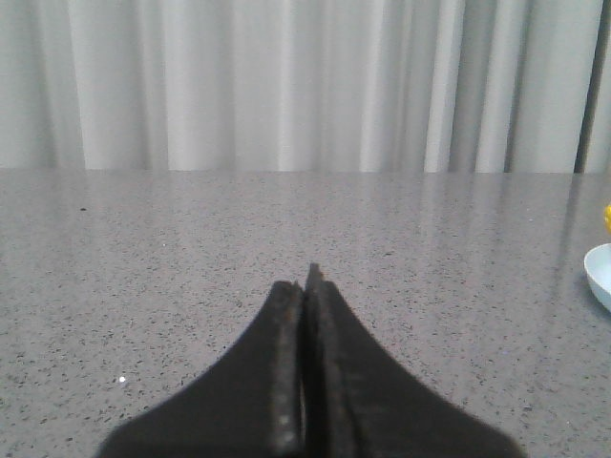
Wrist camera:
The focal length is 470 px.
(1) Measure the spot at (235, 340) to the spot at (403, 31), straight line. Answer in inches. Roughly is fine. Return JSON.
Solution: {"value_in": 22}
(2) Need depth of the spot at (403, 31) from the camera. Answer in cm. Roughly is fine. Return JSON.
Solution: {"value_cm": 70}
